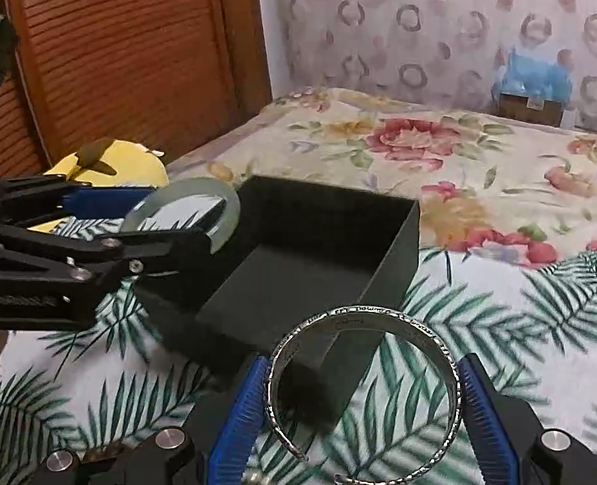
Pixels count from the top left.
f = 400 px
Of the point at (444, 327) and the point at (563, 165), nearest the camera position is the point at (444, 327).
Of the point at (75, 484) and the point at (150, 334), nearest the camera position is the point at (75, 484).
Of the point at (397, 174) and the point at (229, 62), nearest the camera position is the point at (397, 174).
The distance separating the point at (150, 334) and the point at (397, 174) is roughly 78.6 cm.
